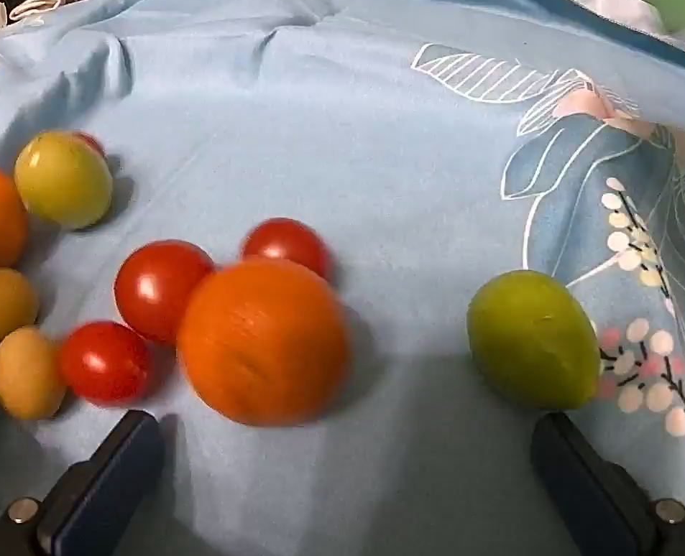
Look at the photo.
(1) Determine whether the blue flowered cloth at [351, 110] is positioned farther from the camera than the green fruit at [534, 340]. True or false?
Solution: true
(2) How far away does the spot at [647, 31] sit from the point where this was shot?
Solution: about 0.341 m
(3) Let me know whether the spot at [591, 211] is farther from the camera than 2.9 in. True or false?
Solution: true
